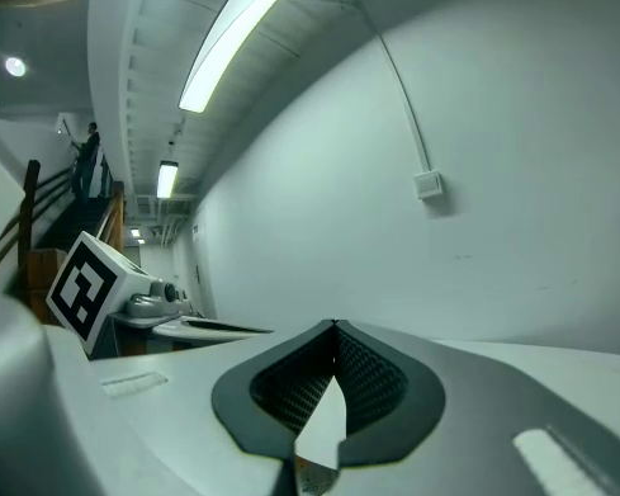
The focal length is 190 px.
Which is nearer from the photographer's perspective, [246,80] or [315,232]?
[315,232]

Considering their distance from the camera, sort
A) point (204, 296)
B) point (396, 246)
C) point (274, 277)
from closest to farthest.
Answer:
1. point (396, 246)
2. point (274, 277)
3. point (204, 296)

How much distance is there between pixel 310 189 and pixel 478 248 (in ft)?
2.73

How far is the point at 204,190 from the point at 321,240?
2.45m

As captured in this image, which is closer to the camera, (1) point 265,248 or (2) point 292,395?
(2) point 292,395

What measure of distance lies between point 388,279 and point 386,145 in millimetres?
554

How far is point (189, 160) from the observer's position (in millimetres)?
2284

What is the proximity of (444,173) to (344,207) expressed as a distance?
1.492 feet

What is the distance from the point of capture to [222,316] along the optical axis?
2.52m

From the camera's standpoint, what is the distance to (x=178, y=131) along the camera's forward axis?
5.443 feet

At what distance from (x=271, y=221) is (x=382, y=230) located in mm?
823

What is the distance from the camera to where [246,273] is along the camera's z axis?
1.73 meters

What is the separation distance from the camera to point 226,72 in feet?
3.62

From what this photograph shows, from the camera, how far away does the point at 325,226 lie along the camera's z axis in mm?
966

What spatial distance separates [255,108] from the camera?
56.90 inches

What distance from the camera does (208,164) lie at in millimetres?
2493

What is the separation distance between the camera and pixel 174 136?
1724mm

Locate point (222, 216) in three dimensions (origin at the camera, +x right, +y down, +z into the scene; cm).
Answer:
(-98.8, -34.2, 209.8)

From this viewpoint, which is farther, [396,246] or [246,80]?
[246,80]

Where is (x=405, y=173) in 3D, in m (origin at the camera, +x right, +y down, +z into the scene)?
(0.353, -0.281, 0.633)

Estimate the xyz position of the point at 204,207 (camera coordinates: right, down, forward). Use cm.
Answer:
(-156.0, -57.0, 268.6)

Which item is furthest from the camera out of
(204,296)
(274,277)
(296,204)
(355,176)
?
(204,296)

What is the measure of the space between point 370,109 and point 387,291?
79.5 cm
